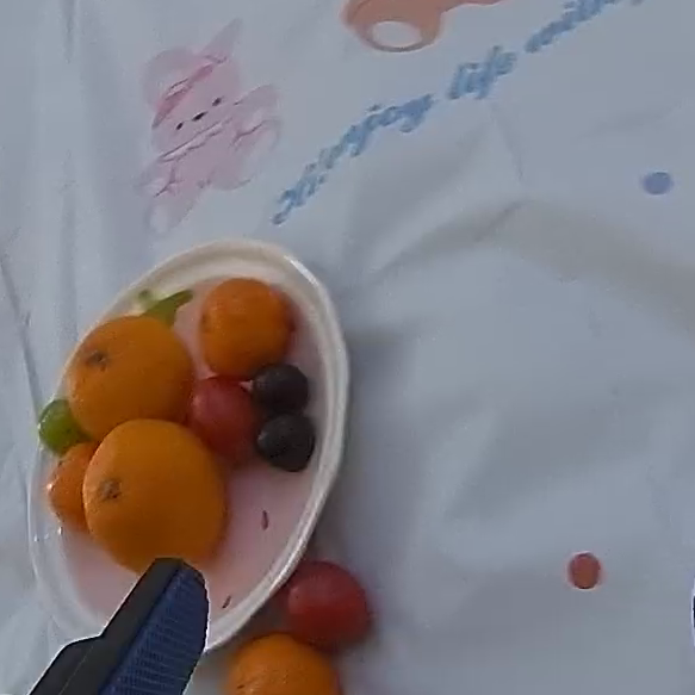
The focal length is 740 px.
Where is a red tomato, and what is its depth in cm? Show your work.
Pixel: (330, 613)
Edges: (286, 586), (370, 628)
Size in pixels = √((370 − 286)² + (628 − 586)²) = 94 px
Real size ≈ 3.3 cm
Depth = focal length × real size / size in pixels = 740 × 3.3 / 94 = 26.0 cm
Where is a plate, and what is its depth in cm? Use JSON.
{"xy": [271, 506], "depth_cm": 29.2}
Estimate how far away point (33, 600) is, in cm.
33.3
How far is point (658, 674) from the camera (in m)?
0.186
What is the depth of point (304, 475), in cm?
28.5
